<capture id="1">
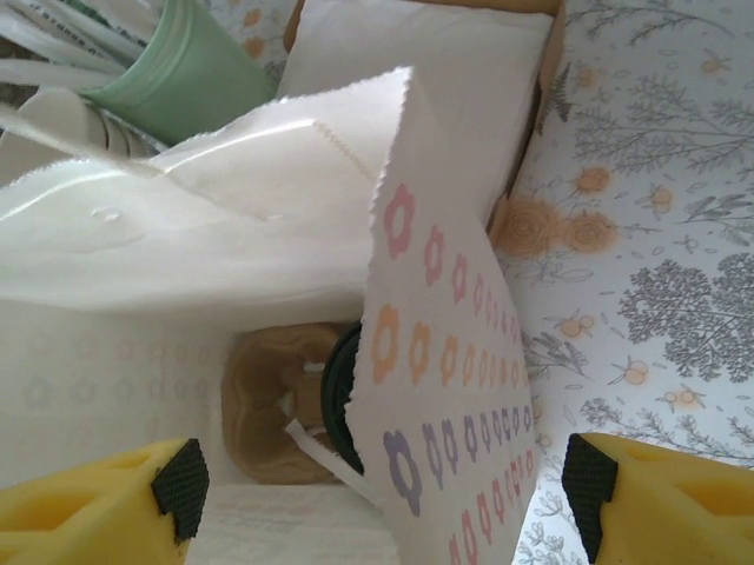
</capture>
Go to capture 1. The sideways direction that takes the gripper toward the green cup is left.
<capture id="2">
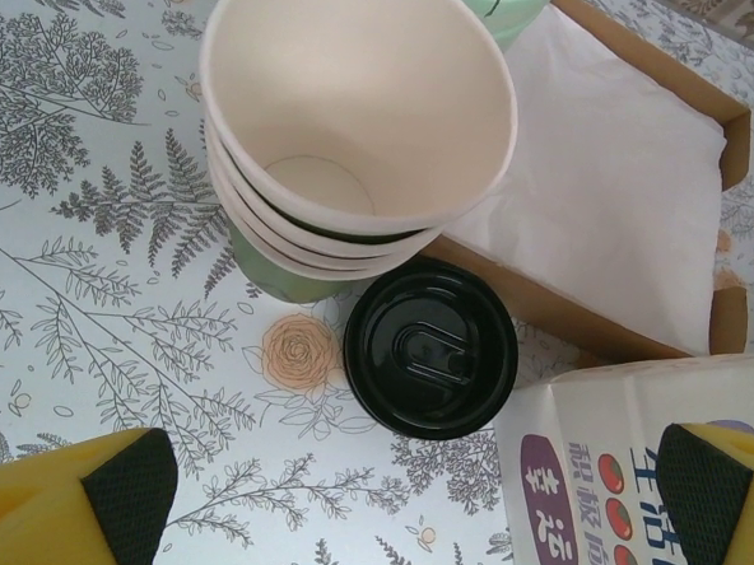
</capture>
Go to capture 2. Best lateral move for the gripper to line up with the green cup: right.
